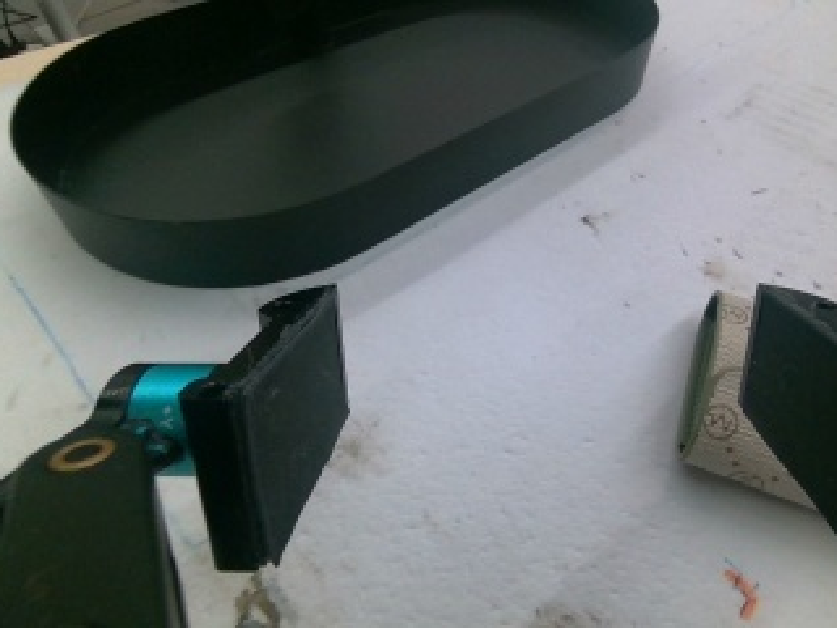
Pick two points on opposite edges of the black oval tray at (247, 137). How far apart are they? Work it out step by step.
Actual size ≈ 20.3 cm
Edges: (14, 142), (555, 142)
Apparent size = 555 − 14 = 541 px
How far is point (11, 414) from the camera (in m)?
0.160
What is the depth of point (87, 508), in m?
0.056
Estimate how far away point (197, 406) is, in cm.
6.8
